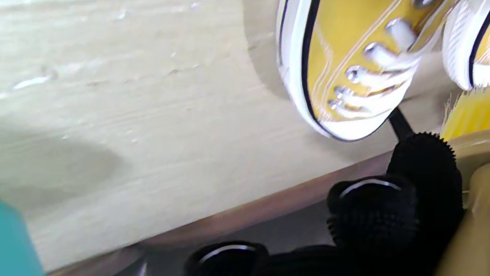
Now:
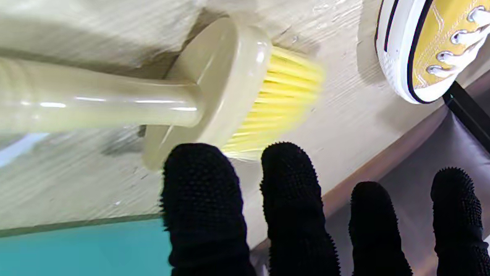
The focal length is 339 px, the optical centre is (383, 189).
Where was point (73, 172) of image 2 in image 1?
out of view
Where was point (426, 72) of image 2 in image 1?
[327, 104]
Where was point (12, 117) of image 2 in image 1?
out of view
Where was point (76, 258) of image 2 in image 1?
out of view
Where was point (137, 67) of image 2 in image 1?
out of view
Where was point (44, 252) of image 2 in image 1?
out of view
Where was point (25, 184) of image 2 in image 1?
out of view
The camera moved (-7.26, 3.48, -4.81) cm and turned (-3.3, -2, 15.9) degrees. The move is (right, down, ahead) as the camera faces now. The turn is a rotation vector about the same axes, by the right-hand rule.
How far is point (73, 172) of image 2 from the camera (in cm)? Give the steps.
In image 1: out of view, so can't triangulate
Estimated depth ~ 15.4 cm
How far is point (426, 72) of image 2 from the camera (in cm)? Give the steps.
In image 1: (327, 104)
Lens distortion: small
Corrected for the turn = (327, 104) rotated by (3.3, 2, -15.9) degrees = (314, 101)
Disparity in x = 314 - 426 = -112 px
Pixels from centre = 314 - 383 = -69 px
Depth = (focal length * move right - pixels from centre * move ahead) / disparity = (339 * (-7.26) - (-69) * (-4.81)) / (-112) = (-2461.14 - 331.89) / (-112) = -2793.03 / (-112) = 24.9 cm
